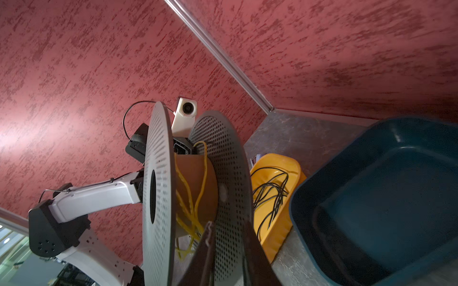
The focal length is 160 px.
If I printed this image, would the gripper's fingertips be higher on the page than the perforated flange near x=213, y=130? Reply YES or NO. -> NO.
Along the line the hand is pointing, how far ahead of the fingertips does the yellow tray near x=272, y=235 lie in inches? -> 5.4 in more.
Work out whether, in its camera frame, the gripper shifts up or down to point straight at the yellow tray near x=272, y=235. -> Shift down, then it points at the yellow tray near x=272, y=235.
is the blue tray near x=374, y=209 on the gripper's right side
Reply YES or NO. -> YES
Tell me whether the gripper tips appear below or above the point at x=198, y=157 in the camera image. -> The gripper tips appear below the point at x=198, y=157 in the camera image.
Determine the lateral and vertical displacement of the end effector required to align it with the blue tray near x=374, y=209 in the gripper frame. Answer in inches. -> The sideways and vertical offset from the gripper's axis to the blue tray near x=374, y=209 is 9.6 in right and 4.9 in down.
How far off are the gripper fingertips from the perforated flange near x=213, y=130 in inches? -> Estimated at 4.7 in.
